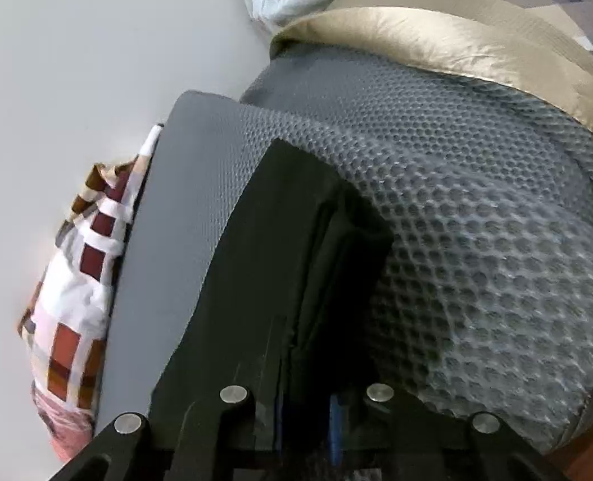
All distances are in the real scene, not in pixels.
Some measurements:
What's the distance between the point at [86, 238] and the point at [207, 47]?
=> I get 40.8 centimeters.
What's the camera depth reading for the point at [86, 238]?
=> 49.6 centimeters or so.
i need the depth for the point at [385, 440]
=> Its depth is about 6.6 centimeters.
